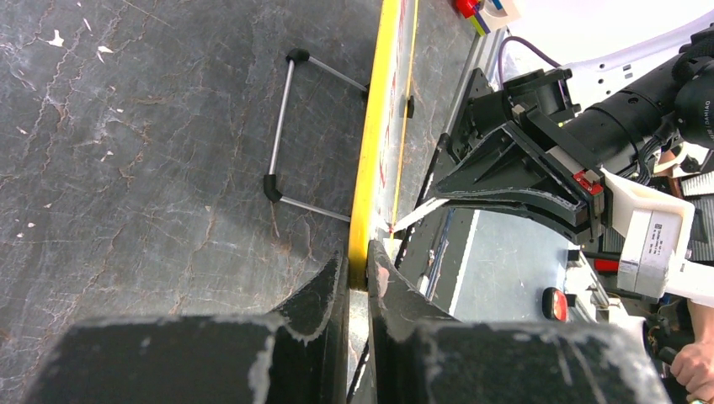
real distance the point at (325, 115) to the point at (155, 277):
21.9 cm.
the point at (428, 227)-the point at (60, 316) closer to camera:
The point at (60, 316).
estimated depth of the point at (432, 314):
7.9 cm.
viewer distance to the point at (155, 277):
25.2 cm.
